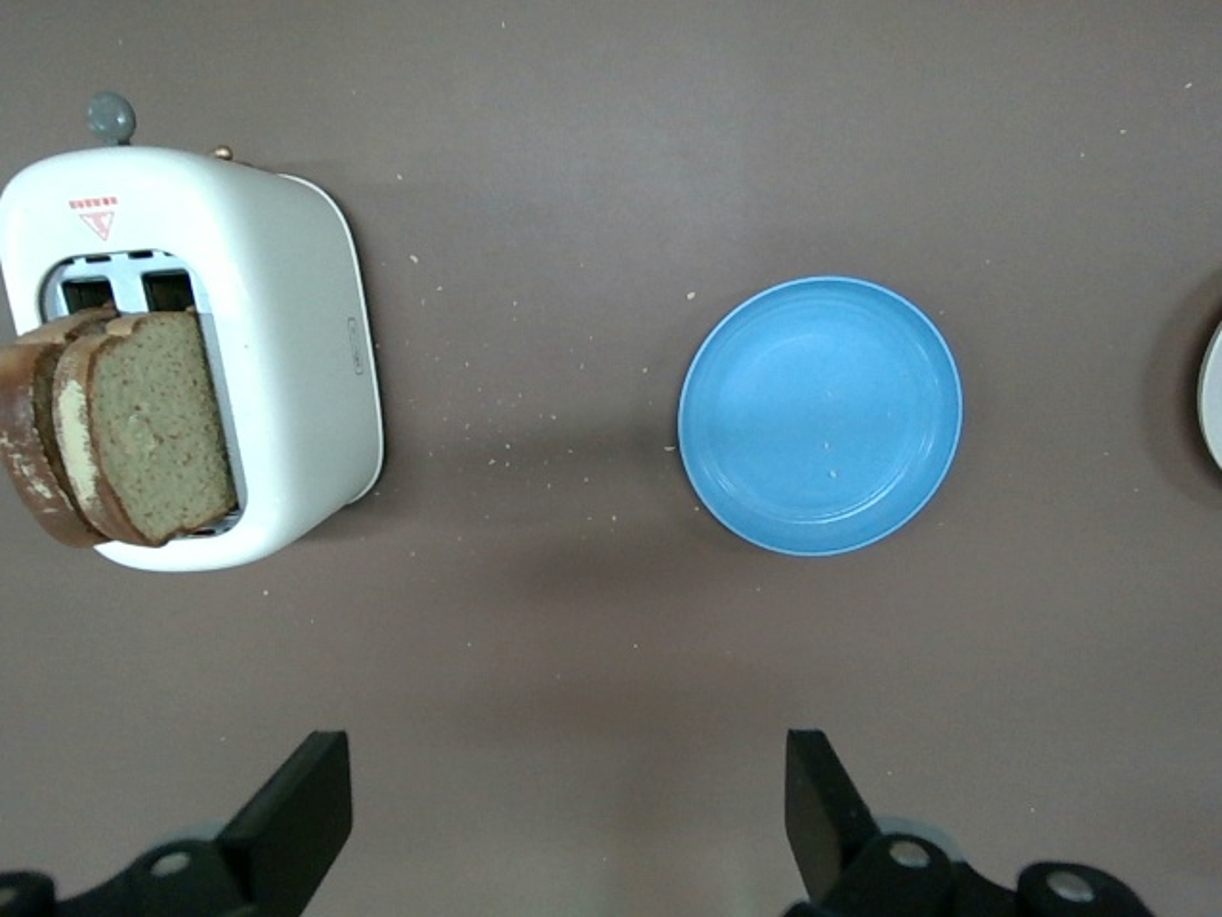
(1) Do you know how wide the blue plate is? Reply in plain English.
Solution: The width across the blue plate works out to 0.199 metres.
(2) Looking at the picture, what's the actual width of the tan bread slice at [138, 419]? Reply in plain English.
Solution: The tan bread slice at [138, 419] has a width of 0.078 metres.
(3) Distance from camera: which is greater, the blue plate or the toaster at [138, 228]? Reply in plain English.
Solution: Of the blue plate and the toaster at [138, 228], the one farther from the camera is the blue plate.
